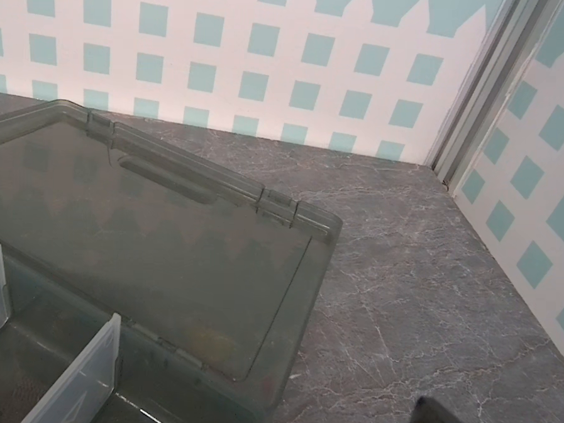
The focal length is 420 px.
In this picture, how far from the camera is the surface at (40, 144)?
347 mm.

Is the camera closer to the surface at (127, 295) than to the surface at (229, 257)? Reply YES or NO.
YES.

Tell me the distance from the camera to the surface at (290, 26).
450 mm.

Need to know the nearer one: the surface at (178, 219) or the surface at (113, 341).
The surface at (113, 341).

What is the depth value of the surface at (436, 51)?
486 mm.

